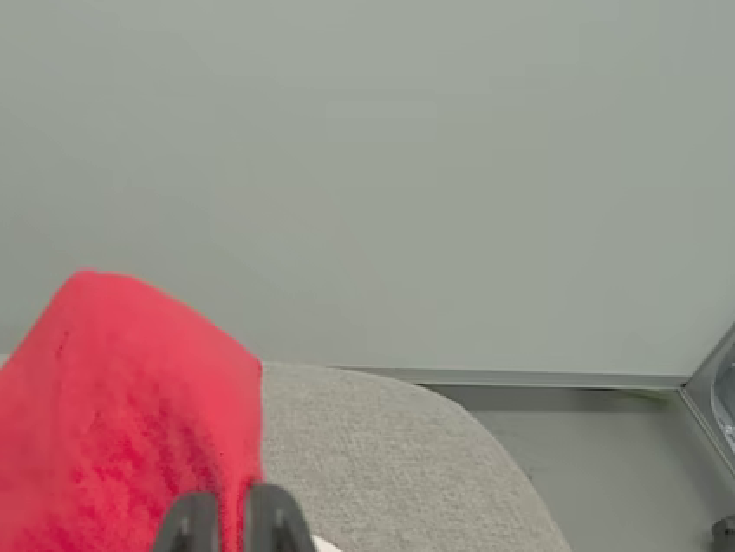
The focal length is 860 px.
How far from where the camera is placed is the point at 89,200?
2.048 ft

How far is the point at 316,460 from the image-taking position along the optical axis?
32.3 cm

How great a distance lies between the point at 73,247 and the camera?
648 millimetres

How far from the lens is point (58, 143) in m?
0.582
